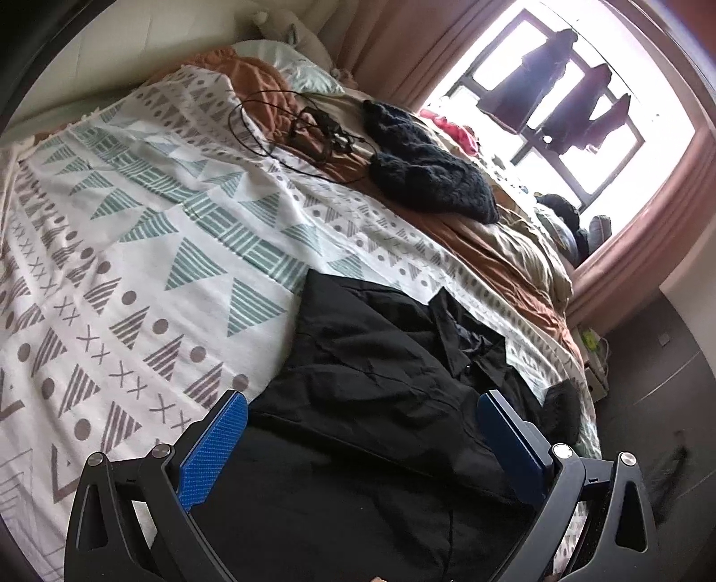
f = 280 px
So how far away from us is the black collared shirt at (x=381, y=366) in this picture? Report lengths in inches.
10.6 inches.
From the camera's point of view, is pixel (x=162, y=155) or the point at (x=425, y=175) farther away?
The point at (x=425, y=175).
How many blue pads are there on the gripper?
There are two blue pads on the gripper.
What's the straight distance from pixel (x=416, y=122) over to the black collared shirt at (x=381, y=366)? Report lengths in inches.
45.7 inches.
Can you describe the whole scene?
A gripper with blue pads is held over a bed in a bedroom, with a black collared garment spread out on the patterned bedding in front of it. Further back on the bed are a tangle of black cables, a dark fuzzy item and some rumpled brown fabric. Behind the bed, dark clothes hang in front of a bright window with pinkish curtains.
